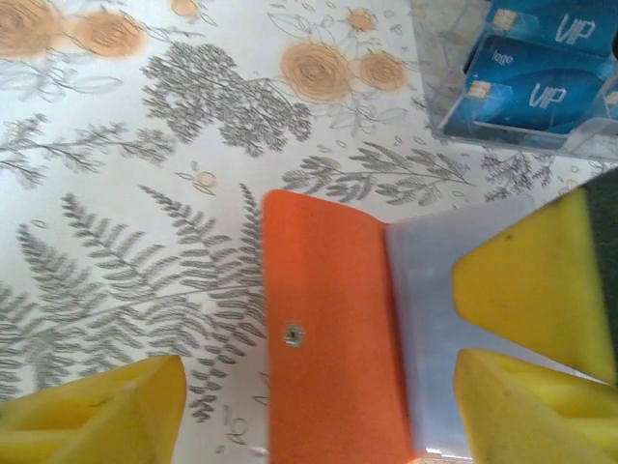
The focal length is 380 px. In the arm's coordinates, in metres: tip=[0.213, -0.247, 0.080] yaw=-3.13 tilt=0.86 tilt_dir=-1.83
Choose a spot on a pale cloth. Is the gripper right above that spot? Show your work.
Pale cloth: at (145, 242)
Spot straight below the gripper: (282, 372)
Offset right in the picture ~ -0.054 m
Offset up in the picture ~ 0.052 m
Picture right, in the arm's axes = (cos(yaw), sin(yaw)) = (cos(-3.13), sin(-3.13)) = (-1.000, -0.012)
Picture up, in the arm's axes = (-sin(yaw), cos(yaw)) = (0.012, -1.000)
Move = offset right * picture right + offset up * picture up = -0.054 * (-1.000, -0.012) + 0.052 * (0.012, -1.000) = (0.055, -0.051) m
Target = tip + move = (0.213, -0.247) + (0.055, -0.051) = (0.268, -0.298) m
Distance to move = sqrt(0.055**2 + (-0.051)**2) = 0.075 m
Lined up (within 0.02 m)? 0.075 >= 0.02, so no
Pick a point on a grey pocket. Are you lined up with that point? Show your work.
Grey pocket: at (424, 319)
Spot straight below the gripper: (282, 372)
Offset right in the picture ~ 0.059 m
Offset up in the picture ~ 0.020 m
Picture right, in the arm's axes = (cos(yaw), sin(yaw)) = (cos(-3.13), sin(-3.13)) = (-1.000, -0.012)
Picture up, in the arm's axes = (-sin(yaw), cos(yaw)) = (0.012, -1.000)
Move = offset right * picture right + offset up * picture up = 0.059 * (-1.000, -0.012) + 0.020 * (0.012, -1.000) = (-0.059, -0.021) m
Target = tip + move = (0.213, -0.247) + (-0.059, -0.021) = (0.154, -0.268) m
Distance to move = sqrt((-0.059)**2 + (-0.021)**2) = 0.063 m
Lined up (within 0.02 m)? 0.063 >= 0.02, so no
